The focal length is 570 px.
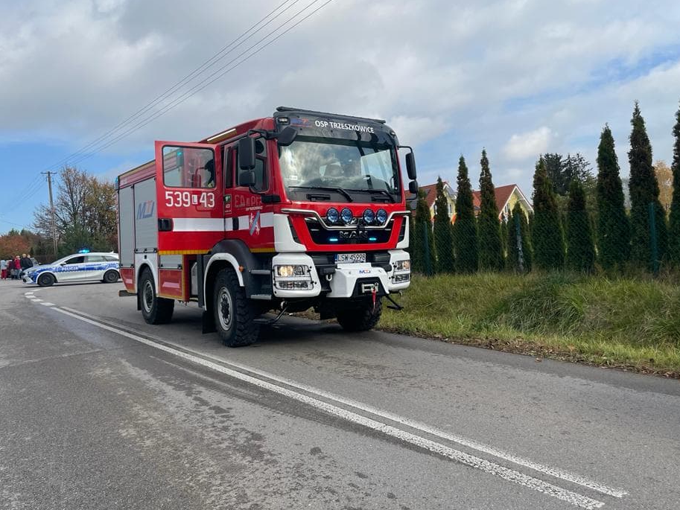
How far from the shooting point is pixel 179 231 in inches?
349

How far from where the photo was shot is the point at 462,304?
433 inches

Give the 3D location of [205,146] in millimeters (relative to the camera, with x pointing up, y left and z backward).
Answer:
(1669, 2069, -8819)

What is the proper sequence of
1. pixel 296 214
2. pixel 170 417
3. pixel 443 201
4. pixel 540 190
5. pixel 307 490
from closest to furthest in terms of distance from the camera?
pixel 307 490 → pixel 170 417 → pixel 296 214 → pixel 540 190 → pixel 443 201

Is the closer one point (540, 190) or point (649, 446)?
point (649, 446)

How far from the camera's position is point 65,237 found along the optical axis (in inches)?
1949

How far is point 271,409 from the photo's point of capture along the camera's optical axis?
501 centimetres

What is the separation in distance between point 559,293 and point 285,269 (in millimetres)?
4981

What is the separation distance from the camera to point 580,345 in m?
7.30

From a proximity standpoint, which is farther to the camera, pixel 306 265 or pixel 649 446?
pixel 306 265

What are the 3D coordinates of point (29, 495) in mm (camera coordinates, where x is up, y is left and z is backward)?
(-1446, 1866, -3443)

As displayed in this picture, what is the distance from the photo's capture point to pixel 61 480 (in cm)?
365

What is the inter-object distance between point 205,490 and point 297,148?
4.95 metres

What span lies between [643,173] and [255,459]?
36.0 ft

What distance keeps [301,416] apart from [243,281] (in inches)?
122

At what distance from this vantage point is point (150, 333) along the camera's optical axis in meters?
9.78

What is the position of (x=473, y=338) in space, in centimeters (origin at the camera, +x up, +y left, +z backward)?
(-120, -192, -823)

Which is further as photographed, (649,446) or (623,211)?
(623,211)

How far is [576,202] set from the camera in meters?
13.2

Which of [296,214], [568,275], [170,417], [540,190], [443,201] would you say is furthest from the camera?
[443,201]

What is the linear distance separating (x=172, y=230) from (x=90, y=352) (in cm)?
213

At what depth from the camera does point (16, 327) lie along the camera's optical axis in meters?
11.2

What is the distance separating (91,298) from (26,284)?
15911mm
